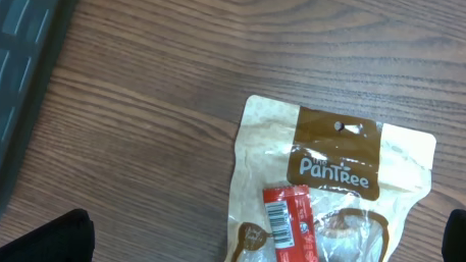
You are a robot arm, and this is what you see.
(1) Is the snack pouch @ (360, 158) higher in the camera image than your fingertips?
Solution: Yes.
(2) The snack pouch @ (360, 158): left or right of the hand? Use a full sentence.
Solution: Measured against the claw, the snack pouch @ (360, 158) lies right.
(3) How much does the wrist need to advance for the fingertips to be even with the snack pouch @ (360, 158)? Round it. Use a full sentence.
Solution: Ignoring sideways offset, the snack pouch @ (360, 158) is ahead of the fingertips along the gripper's axis by 6in.
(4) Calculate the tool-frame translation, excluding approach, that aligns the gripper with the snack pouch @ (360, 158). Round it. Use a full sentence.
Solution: The sideways and vertical offset from the gripper's axis to the snack pouch @ (360, 158) is 3in to the right and 3in down.
